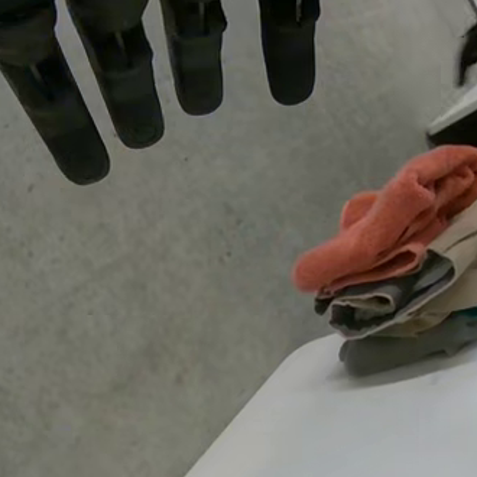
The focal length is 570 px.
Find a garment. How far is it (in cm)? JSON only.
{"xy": [390, 226], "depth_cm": 62.4}
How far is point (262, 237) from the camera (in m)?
1.073
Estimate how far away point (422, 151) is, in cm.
169.1
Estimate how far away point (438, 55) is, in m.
2.023
